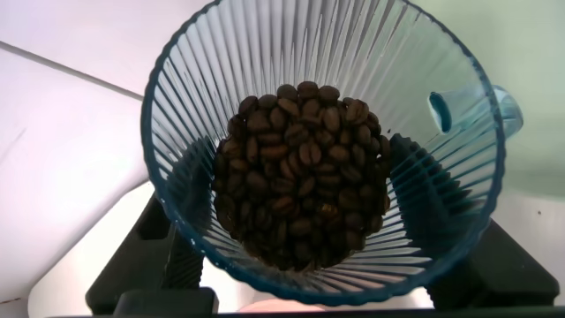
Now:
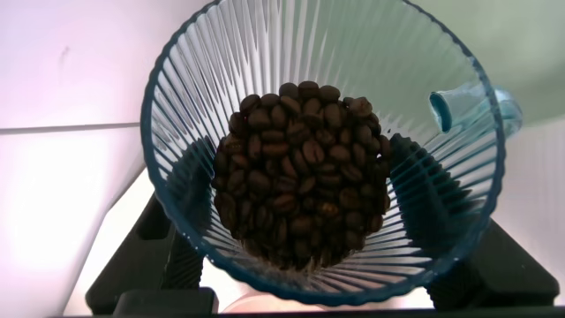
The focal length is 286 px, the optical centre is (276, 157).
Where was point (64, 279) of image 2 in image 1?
[53, 250]
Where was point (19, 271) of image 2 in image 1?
[24, 223]
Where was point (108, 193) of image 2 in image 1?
[135, 173]
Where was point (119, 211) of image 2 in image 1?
[137, 194]
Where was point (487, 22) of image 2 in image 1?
[541, 102]
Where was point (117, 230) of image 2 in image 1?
[128, 213]
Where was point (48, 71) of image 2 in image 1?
[153, 41]
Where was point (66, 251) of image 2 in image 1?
[71, 219]
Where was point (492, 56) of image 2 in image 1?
[542, 130]
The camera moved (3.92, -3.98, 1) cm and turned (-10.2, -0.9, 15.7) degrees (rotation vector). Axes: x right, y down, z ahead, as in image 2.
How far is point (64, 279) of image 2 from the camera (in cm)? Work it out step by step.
Same point in image 1: (53, 250)
Lens distortion: small
Without the rotation = (53, 250) rotated by (10.2, 0.9, -15.7) degrees = (97, 248)
Parallax in x = 97 - 64 = 33 px
Pixels from centre = 97 - 276 = -179 px
Depth = (focal length * move right - pixels from centre * move ahead) / parallax = (286 * 3.92 - (-179) * 1) / 33 = (1121.12 - (-179)) / 33 = 1300.12 / 33 = 39.4 cm
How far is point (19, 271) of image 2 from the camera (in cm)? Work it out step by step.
Same point in image 1: (24, 223)
Lens distortion: small
Without the rotation = (24, 223) rotated by (10.2, 0.9, -15.7) degrees = (61, 232)
Parallax in x = 61 - 19 = 42 px
Pixels from centre = 61 - 276 = -215 px
Depth = (focal length * move right - pixels from centre * move ahead) / parallax = (286 * 3.92 - (-215) * 1) / 42 = (1121.12 - (-215)) / 42 = 1336.12 / 42 = 31.8 cm
